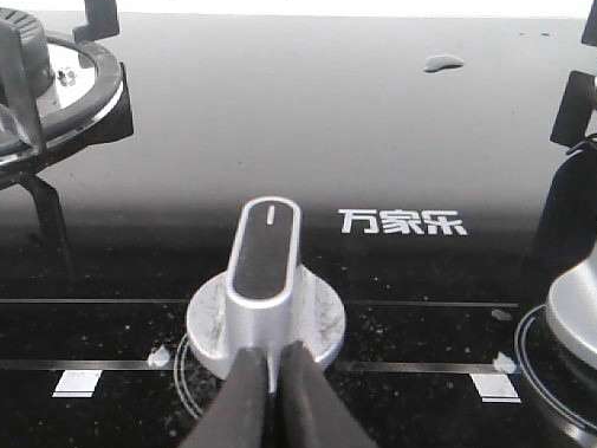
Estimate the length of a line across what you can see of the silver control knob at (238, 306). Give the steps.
Physical size ≈ 3.7 cm
Edge pixels: (188, 329), (312, 273)
Apparent size = √((312 − 188)² + (329 − 273)²) = 136 px
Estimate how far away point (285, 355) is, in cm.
10.7
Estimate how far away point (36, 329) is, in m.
0.180
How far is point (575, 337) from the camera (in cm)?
15.1
